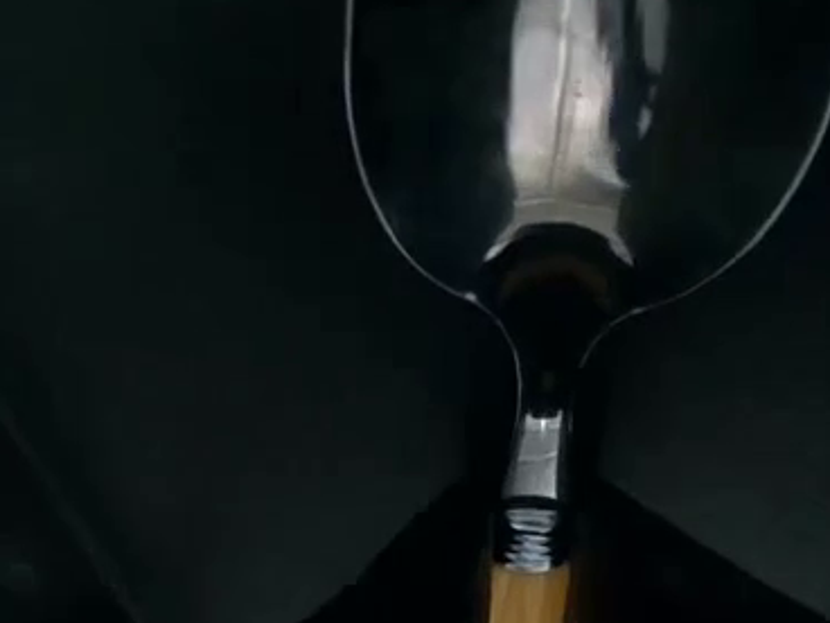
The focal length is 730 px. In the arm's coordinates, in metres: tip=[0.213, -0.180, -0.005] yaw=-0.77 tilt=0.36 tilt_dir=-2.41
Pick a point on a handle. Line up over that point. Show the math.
Handle: pixel (526, 592)
Spot straight below the gripper: (537, 512)
Offset right in the picture: about -0.002 m
Offset up in the picture: about -0.002 m
Picture right, in the arm's axes = (cos(yaw), sin(yaw)) = (cos(-0.77), sin(-0.77)) = (0.718, -0.696)
Picture up, in the arm's axes = (-sin(yaw), cos(yaw)) = (0.696, 0.718)
Move = offset right * picture right + offset up * picture up = -0.002 * (0.718, -0.696) + (-0.002) * (0.696, 0.718) = (-0.003, 0.000) m
Target = tip + move = (0.213, -0.180) + (-0.003, 0.000) = (0.210, -0.180) m
Length of the move = sqrt((-0.003)^2 + 0.000^2) = 0.003 m
Lined up to begin with (within 0.02 m)? 0.003 < 0.02, so yes
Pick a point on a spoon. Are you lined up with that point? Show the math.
Spoon: pixel (587, 107)
Spot straight below the gripper: (537, 512)
Offset right in the picture: about 0.002 m
Offset up in the picture: about 0.059 m
Picture right, in the arm's axes = (cos(yaw), sin(yaw)) = (cos(-0.77), sin(-0.77)) = (0.718, -0.696)
Picture up, in the arm's axes = (-sin(yaw), cos(yaw)) = (0.696, 0.718)
Move = offset right * picture right + offset up * picture up = 0.002 * (0.718, -0.696) + 0.059 * (0.696, 0.718) = (0.042, 0.041) m
Target = tip + move = (0.213, -0.180) + (0.042, 0.041) = (0.255, -0.139) m
Length of the move = sqrt(0.042^2 + 0.041^2) = 0.059 m
Lined up (within 0.02 m)? 0.059 >= 0.02, so no
